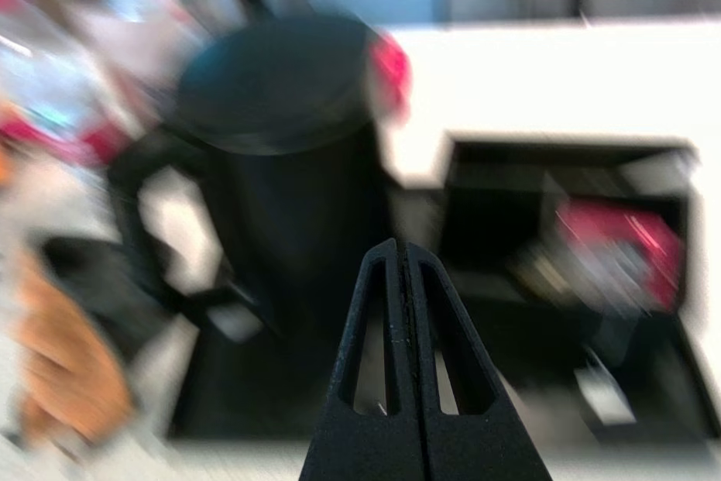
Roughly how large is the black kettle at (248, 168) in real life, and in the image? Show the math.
Real size ≈ 18.5 cm
Edges: (238, 31), (261, 319)
Size in the image = √((261 - 238)² + (319 - 31)²) = 289 px
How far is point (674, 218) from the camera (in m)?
0.317
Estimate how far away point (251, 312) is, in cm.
40.2
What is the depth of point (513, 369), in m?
0.355
